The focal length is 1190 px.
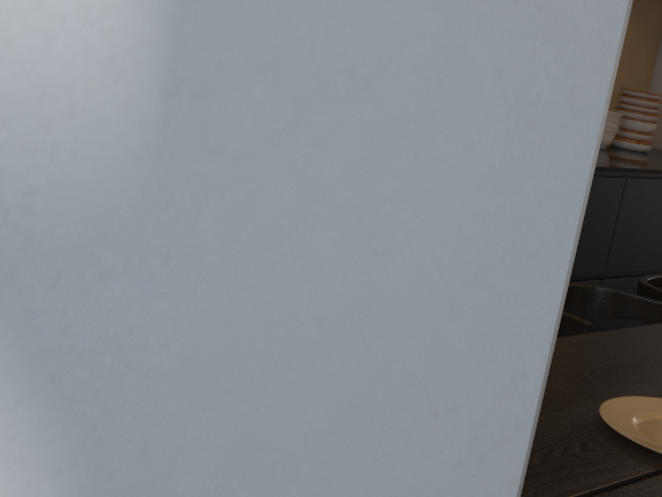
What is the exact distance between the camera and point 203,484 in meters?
0.22

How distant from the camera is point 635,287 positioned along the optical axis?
4829 mm

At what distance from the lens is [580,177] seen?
28cm

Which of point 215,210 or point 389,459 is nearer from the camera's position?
point 215,210

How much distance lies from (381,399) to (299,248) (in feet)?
0.15

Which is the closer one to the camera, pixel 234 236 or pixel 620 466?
pixel 234 236

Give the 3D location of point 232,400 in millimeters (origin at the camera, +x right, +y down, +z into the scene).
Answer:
(-18, 28, 219)

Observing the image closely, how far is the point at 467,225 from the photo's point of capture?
0.84ft

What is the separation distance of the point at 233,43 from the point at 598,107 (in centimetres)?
12

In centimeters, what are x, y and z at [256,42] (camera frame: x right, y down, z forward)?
(-1, -3, 20)

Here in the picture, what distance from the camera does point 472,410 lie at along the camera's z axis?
277 millimetres

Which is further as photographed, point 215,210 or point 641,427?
point 641,427

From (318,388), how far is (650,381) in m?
2.22

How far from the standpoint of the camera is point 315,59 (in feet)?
0.70

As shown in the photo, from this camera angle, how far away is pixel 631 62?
5683mm

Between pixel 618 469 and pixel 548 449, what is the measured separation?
11 cm

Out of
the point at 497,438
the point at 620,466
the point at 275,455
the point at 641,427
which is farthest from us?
the point at 641,427

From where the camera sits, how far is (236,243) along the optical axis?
0.21 meters

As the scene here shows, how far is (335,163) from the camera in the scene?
0.22 meters

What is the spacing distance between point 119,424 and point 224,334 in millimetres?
25

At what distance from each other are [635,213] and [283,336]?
15.1 feet

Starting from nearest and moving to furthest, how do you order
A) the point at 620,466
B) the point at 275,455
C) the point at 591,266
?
the point at 275,455, the point at 620,466, the point at 591,266

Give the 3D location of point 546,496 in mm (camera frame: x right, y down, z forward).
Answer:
(303, 347, 1656)
